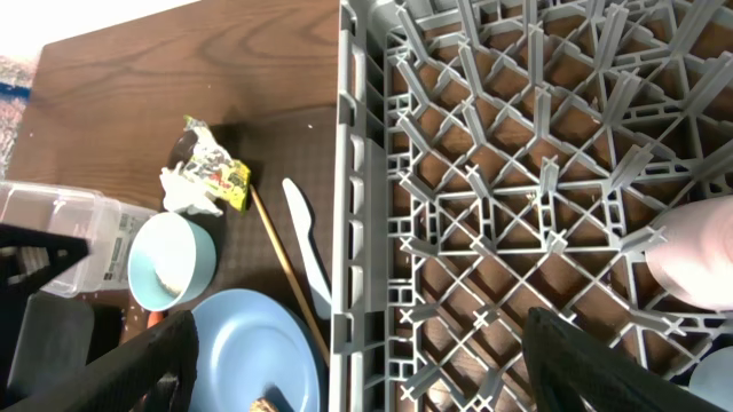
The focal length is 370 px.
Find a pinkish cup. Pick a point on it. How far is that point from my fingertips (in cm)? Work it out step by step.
Where the fingertips would meet: at (362, 340), depth ≈ 9.5 cm
Pinkish cup: at (699, 252), depth ≈ 20.3 cm
Ahead = object depth − fingertip depth = 20.3 − 9.5 = 10.8 cm
Right of the fingertips ≈ 18.6 cm
Down from the fingertips ≈ -0.8 cm
Straight-line distance = √(ahead² + right² + down²) = √(10.8² + 18.6² + (-0.8)²) = 21.5 cm
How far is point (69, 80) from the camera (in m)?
0.742
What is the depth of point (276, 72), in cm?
50.4
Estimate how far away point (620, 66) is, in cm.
31.6
